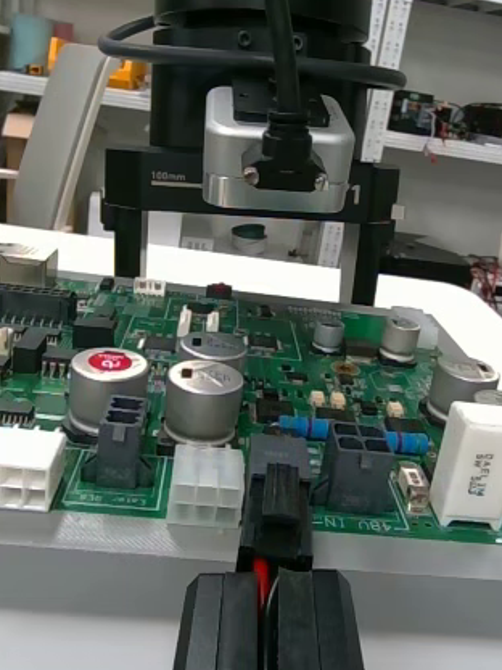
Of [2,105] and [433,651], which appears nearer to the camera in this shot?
[433,651]

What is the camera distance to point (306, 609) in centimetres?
9.6

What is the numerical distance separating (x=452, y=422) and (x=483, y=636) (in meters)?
0.042

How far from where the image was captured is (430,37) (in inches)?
108.16

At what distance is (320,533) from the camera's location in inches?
4.91

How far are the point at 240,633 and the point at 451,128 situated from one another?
2.864m

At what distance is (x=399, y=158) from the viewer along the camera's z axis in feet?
9.196

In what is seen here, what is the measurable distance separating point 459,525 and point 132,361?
8.6 centimetres

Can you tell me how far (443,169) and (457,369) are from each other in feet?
9.413

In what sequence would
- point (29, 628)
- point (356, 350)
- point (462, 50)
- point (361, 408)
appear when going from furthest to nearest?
point (462, 50)
point (356, 350)
point (361, 408)
point (29, 628)

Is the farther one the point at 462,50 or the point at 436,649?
the point at 462,50

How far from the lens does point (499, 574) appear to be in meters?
0.121

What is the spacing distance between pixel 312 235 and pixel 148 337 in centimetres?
264.8

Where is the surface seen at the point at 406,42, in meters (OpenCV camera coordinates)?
(0.701, -1.323, 2.753)

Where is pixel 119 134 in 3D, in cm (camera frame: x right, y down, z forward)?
(-54.0, -83.1, 260.0)

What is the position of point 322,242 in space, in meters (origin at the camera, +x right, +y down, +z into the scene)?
(0.301, -0.390, 2.624)

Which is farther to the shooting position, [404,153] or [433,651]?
[404,153]

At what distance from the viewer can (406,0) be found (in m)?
2.238

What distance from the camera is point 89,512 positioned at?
0.411 ft

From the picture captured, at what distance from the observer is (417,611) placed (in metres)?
0.122

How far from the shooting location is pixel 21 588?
12.0cm

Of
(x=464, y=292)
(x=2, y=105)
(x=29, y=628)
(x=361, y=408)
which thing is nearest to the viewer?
(x=29, y=628)

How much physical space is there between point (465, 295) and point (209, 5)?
72.4cm
